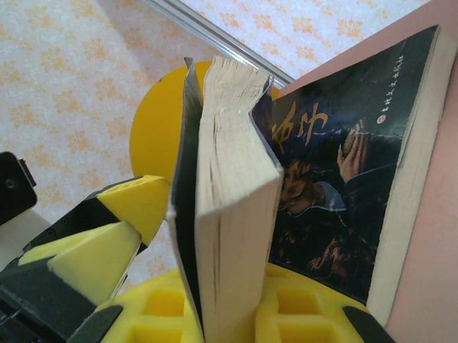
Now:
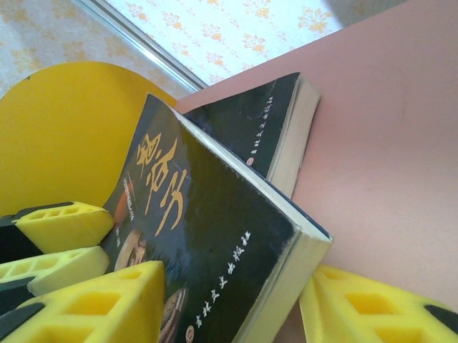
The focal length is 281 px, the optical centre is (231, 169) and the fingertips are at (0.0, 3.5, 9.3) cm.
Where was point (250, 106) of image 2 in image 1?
[374, 71]
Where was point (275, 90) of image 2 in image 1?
[405, 49]
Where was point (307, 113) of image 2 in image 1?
[445, 63]
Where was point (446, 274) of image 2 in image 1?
out of view
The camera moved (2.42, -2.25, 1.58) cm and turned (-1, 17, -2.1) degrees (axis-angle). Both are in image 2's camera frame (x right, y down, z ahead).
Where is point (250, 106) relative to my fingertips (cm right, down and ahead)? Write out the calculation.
In image 1: (374, 71)
Lens distortion: small
With the camera's turn undone = (374, 71) rotated by (1, -17, 2.1) degrees = (284, 79)
Disparity in x = 284 − 250 = 34 px
Pixels from centre = 284 − 231 = 53 px
Depth = (focal length × move right − pixels from centre × move ahead) ÷ disparity = (281 × 2.42 − 53 × 1.58) ÷ 34 = (680.02 − 83.74) ÷ 34 = 596.28 ÷ 34 = 17.5 cm
Right of the camera = (x − centre x) × depth ÷ focal length = (250 − 231) × 17.5 ÷ 281 = 1.2 cm
Down from the camera = (y − centre y) × depth ÷ focal length = (106 − 169) × 17.5 ÷ 281 = -3.9 cm
From the fingertips = (right, down, depth) − fingertips = (1.2, -3.9, 17.5) − (0.0, 3.5, 9.3) = (1.2, -7.4, 8.2) cm
Would closing now pinch that exact spot? no
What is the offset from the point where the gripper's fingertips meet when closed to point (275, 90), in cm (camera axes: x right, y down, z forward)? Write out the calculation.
In image 1: (405, 49)
Lens distortion: small
With the camera's turn undone = (405, 49) rotated by (1, -17, 2.1) degrees = (309, 63)
Disparity in x = 309 − 275 = 34 px
Pixels from centre = 309 − 231 = 78 px
Depth = (focal length × move right − pixels from centre × move ahead) ÷ disparity = (281 × 2.42 − 78 × 1.58) ÷ 34 = (680.02 − 123.24) ÷ 34 = 556.78 ÷ 34 = 16.4 cm
Right of the camera = (x − centre x) × depth ÷ focal length = (275 − 231) × 16.4 ÷ 281 = 2.6 cm
Down from the camera = (y − centre y) × depth ÷ focal length = (90 − 169) × 16.4 ÷ 281 = -4.6 cm
From the fingertips = (right, down, depth) − fingertips = (2.6, -4.6, 16.4) − (0.0, 3.5, 9.3) = (2.6, -8.1, 7.1) cm
Would closing now pinch that exact spot? no
